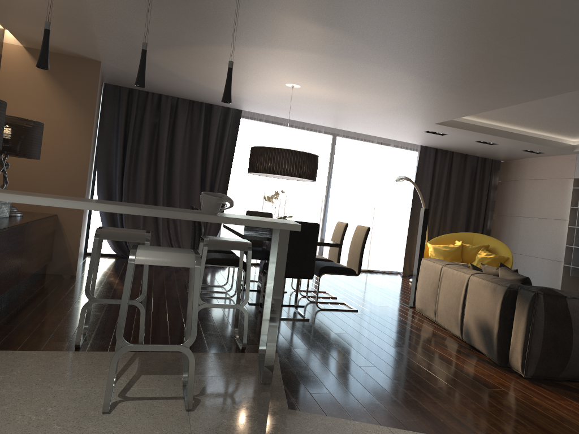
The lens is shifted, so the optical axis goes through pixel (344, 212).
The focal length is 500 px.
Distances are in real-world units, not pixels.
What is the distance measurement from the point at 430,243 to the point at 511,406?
5326 millimetres

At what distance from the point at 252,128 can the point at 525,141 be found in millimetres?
4401

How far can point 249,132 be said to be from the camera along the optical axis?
8391mm

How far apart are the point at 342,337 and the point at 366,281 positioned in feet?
12.6

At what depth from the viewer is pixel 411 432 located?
2.62 metres

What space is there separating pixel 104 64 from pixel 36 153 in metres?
1.59

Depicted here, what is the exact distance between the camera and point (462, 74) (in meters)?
4.62

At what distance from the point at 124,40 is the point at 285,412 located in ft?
12.9

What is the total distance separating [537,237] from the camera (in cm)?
884

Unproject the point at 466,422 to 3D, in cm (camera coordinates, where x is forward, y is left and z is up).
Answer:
(283, -69, -120)

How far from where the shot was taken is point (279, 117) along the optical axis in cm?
856

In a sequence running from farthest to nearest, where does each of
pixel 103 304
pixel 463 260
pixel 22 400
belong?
pixel 463 260
pixel 103 304
pixel 22 400

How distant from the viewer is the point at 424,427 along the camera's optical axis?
270cm

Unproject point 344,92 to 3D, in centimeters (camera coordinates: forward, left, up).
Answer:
(588, -1, 141)

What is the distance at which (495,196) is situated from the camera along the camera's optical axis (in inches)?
406

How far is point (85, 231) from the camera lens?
694cm

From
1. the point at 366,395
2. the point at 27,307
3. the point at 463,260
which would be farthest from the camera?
the point at 463,260

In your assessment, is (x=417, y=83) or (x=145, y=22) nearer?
(x=145, y=22)

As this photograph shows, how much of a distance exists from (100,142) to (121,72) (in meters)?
1.51

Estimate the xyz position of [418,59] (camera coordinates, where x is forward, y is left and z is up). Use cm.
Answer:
(433, -65, 133)

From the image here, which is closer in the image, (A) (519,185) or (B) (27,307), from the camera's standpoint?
(B) (27,307)

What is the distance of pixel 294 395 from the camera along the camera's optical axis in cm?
293

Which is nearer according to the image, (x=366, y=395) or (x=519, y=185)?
(x=366, y=395)
